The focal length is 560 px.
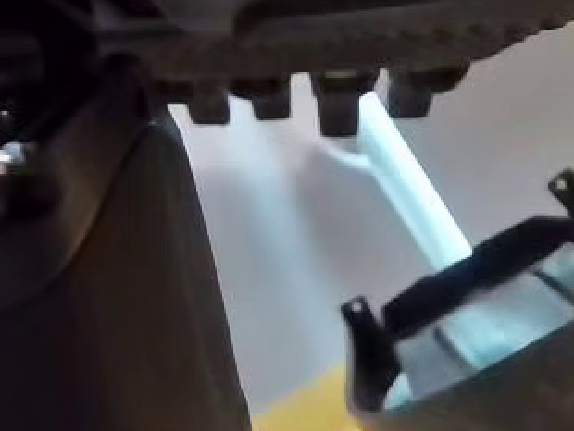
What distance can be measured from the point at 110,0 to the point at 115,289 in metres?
0.03

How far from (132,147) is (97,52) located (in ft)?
0.03

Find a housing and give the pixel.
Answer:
[571, 352]

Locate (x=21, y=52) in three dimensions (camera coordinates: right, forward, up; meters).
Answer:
(-0.024, 0.048, 0.015)

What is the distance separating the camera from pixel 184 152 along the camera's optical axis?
0.219ft

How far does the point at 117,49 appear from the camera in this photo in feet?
0.18

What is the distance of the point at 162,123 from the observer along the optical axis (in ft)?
0.20

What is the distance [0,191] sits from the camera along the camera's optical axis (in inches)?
1.71

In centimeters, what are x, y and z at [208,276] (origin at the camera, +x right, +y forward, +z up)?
(-1.0, 7.1, -0.8)

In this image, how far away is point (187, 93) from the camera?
0.08 meters

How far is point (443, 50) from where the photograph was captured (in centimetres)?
6.2

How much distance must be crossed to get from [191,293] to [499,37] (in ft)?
0.14

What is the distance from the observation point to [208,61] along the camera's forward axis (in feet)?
0.20

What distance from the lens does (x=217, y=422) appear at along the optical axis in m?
0.07
